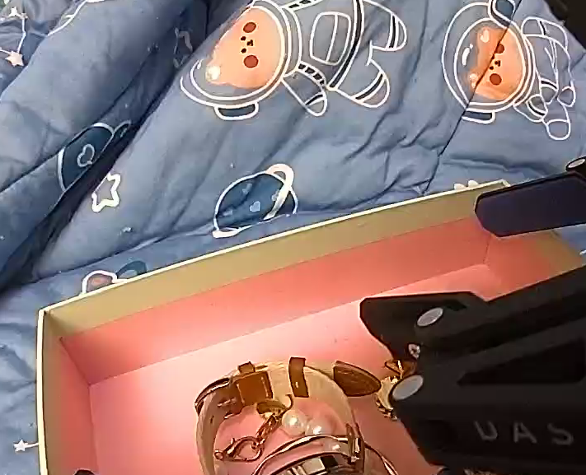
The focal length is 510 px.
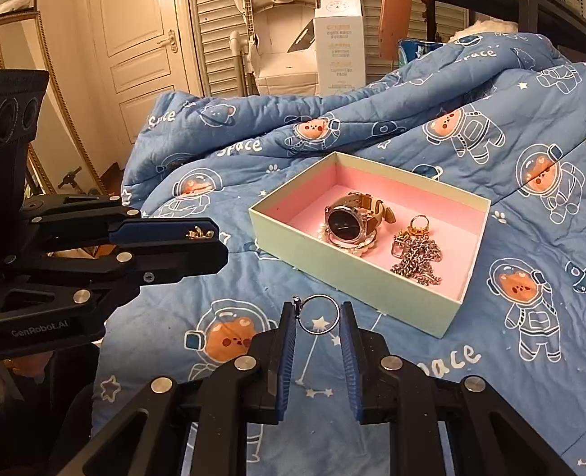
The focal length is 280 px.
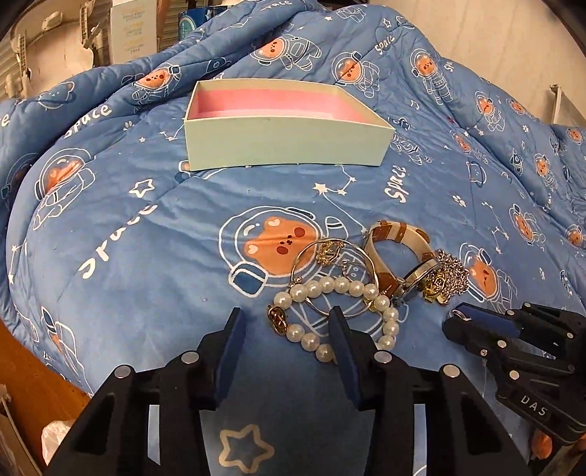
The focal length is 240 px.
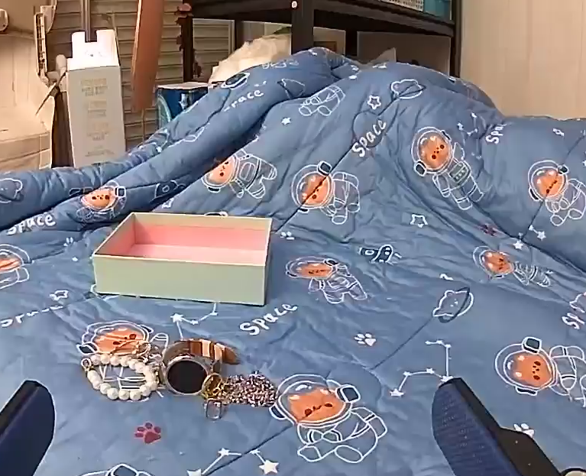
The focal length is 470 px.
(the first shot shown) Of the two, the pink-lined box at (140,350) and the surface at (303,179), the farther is the surface at (303,179).
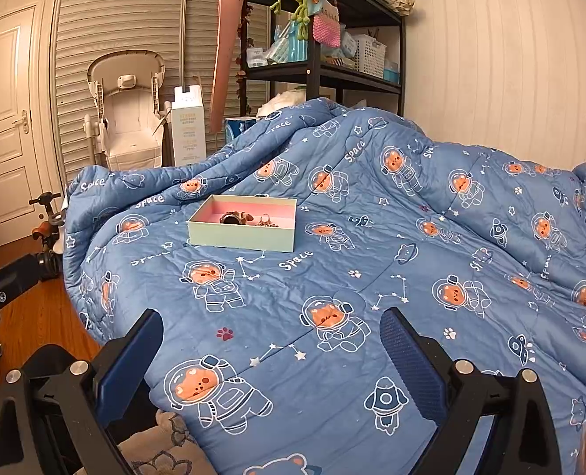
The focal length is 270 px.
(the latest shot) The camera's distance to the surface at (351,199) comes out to 662 millimetres.
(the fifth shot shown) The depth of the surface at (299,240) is 530 millimetres.
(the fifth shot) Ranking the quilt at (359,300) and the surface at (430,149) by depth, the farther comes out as the surface at (430,149).
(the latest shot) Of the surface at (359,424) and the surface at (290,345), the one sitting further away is the surface at (290,345).
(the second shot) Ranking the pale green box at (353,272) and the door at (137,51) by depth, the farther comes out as the door.
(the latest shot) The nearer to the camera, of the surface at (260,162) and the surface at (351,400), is the surface at (351,400).
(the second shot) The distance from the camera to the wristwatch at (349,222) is 265 millimetres.
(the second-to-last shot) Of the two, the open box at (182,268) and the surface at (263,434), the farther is the open box at (182,268).
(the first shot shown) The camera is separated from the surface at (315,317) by 217 millimetres.
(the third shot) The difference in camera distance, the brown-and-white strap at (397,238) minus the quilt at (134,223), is 38 millimetres.
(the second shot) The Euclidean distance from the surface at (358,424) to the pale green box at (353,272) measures 114 millimetres.
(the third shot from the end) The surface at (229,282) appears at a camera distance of 127 millimetres.
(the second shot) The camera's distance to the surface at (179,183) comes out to 376 millimetres.
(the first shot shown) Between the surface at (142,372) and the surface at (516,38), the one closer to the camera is the surface at (142,372).
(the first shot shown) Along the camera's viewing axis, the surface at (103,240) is 251 millimetres out.
